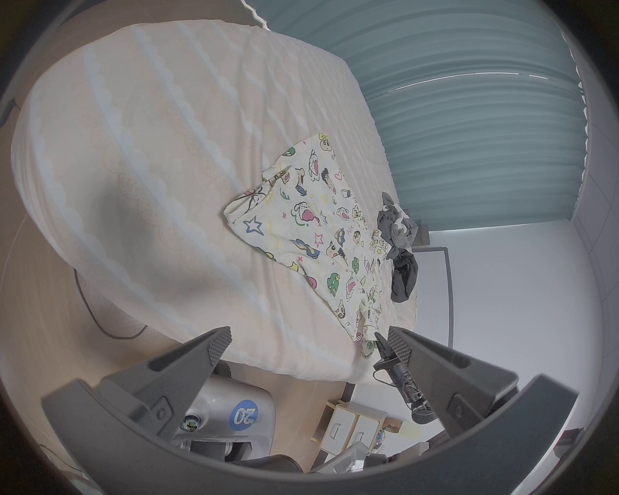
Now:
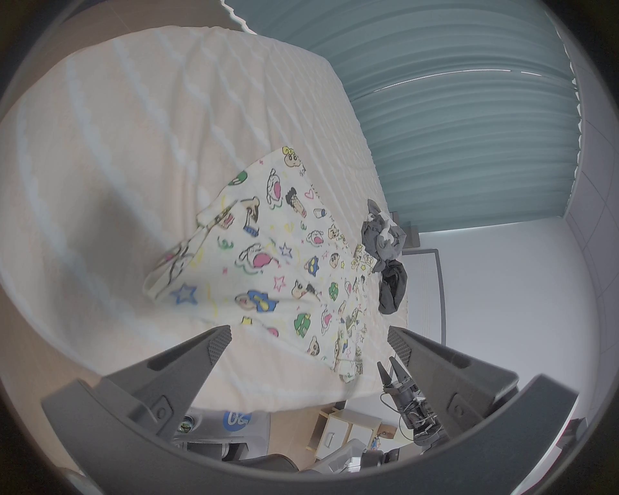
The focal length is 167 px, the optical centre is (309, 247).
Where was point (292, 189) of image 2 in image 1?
[325, 169]
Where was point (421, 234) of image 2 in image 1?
[431, 232]
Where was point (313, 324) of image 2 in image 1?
[340, 287]
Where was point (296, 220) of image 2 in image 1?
[329, 195]
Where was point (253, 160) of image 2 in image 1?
[298, 141]
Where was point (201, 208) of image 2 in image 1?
[264, 168]
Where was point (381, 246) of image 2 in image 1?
[395, 233]
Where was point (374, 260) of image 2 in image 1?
[389, 246]
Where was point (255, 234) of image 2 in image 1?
[304, 194]
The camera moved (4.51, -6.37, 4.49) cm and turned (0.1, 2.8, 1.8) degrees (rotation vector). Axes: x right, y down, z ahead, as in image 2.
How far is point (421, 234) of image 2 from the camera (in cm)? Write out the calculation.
In image 1: (431, 232)
Lens distortion: too large to triangulate
Depth by eye ≈ 184.1 cm
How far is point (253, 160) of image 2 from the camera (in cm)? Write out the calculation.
In image 1: (298, 141)
Lens distortion: too large to triangulate
Depth by eye ≈ 23.1 cm
